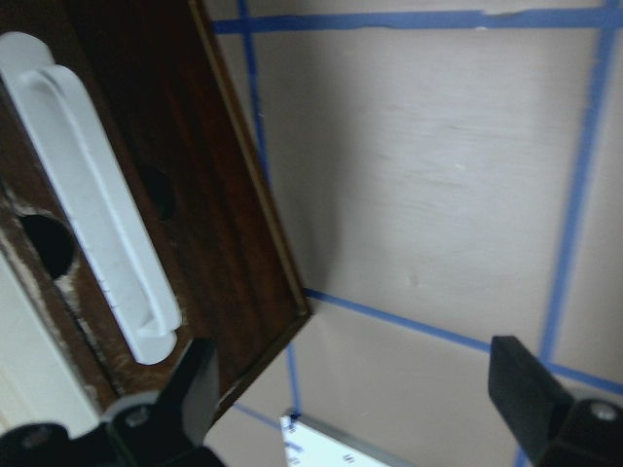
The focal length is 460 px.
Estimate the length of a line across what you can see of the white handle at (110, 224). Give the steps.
Actual span ~ 20.3 cm
Opposite edges: (20, 33), (170, 352)
Span in pixels = sqrt((170 - 20)**2 + (352 - 33)**2) = 353 px
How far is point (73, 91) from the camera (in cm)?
23.0
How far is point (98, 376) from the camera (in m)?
0.267
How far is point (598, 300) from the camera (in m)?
0.294
